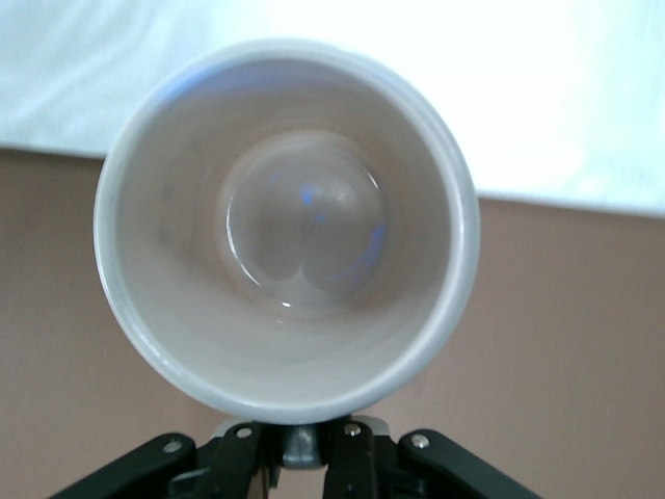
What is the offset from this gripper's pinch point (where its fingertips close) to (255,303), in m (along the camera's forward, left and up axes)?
(0.003, 0.022, 0.038)

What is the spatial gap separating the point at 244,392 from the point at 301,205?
3.51 inches

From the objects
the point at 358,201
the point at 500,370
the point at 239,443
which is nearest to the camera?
the point at 239,443

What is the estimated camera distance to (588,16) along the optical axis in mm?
205

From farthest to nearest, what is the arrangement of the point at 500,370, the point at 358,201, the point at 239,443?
the point at 500,370, the point at 358,201, the point at 239,443

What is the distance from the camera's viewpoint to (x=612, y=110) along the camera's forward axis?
0.20m

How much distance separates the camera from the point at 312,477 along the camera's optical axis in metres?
0.21

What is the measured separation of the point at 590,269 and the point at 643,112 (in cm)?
8.4

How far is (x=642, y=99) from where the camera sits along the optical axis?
20.2 cm

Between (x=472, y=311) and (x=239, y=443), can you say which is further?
(x=472, y=311)

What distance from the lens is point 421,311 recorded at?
12.1 cm

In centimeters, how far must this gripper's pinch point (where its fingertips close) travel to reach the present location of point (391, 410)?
6.1

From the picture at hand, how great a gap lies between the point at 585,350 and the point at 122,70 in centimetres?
28.2

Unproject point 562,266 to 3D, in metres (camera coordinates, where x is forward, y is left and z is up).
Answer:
(0.204, -0.116, -0.008)

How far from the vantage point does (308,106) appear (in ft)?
0.47

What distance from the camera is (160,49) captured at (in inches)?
8.30

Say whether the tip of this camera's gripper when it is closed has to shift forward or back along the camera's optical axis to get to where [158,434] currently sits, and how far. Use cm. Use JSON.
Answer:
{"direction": "forward", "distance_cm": 4.4}

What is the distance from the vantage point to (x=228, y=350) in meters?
0.12

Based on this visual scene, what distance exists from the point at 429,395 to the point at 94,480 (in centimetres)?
15.3

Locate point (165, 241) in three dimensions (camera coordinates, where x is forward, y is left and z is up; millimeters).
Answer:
(134, 57, 3)

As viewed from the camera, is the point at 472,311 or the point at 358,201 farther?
the point at 472,311

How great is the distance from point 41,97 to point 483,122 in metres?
0.23

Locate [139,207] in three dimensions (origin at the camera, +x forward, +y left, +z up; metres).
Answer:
(0.120, 0.059, 0.013)

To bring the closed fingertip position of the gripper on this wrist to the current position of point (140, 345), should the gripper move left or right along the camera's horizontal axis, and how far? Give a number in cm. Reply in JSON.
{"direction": "left", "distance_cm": 4.0}

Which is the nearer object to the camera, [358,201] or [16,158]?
[358,201]

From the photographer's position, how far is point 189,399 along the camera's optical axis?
0.21m

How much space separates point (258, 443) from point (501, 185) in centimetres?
16.5
